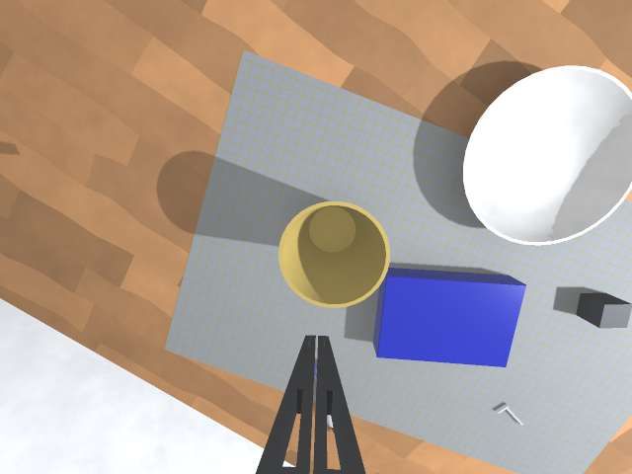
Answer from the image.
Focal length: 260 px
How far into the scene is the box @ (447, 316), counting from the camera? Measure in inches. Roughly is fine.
Approx. 11 inches.
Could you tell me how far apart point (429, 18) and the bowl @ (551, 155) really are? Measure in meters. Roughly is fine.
Approx. 0.18 meters.
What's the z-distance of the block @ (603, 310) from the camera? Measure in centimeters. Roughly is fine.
Approx. 28 centimeters.
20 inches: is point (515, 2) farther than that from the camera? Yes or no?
No.
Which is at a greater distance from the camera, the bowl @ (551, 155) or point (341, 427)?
The bowl @ (551, 155).
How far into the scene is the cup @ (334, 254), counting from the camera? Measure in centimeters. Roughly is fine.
Approx. 30 centimeters.
